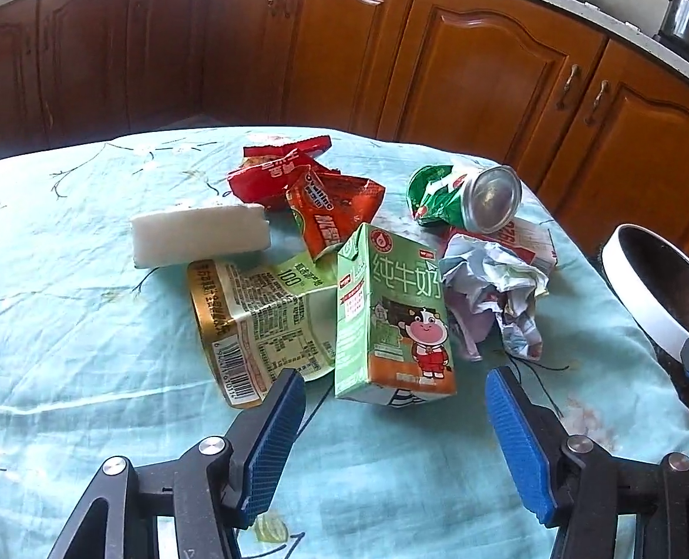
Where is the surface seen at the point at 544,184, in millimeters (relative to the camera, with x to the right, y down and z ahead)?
(441, -215, 736)

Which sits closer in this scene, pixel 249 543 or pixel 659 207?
pixel 249 543

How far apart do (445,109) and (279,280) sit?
0.74 m

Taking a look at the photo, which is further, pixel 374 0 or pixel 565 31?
pixel 374 0

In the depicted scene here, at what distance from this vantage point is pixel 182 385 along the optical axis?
0.18 m

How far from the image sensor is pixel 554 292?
0.912 feet

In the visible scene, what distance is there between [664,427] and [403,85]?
0.87 metres

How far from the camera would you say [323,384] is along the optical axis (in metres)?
0.20

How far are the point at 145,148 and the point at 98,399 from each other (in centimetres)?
28.6

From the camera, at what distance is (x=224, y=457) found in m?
0.08

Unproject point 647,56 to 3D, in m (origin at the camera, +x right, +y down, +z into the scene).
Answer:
(0.562, -0.439, 0.442)

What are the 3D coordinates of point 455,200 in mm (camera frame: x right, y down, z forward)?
(75, -54, 245)

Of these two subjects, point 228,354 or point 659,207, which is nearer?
point 228,354

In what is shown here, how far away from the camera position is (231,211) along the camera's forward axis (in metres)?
0.21

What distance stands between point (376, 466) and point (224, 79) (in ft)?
4.54

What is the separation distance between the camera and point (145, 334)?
203 millimetres

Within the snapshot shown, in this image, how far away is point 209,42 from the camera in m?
1.13

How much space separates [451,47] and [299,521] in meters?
0.88

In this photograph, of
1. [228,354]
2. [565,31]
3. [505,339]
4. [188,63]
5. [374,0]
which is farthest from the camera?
[188,63]

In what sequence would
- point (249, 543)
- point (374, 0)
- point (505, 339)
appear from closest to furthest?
point (249, 543) < point (505, 339) < point (374, 0)

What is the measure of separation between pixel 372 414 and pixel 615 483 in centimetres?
14.4

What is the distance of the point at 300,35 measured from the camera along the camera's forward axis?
0.91 metres

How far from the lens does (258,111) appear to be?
3.812 feet
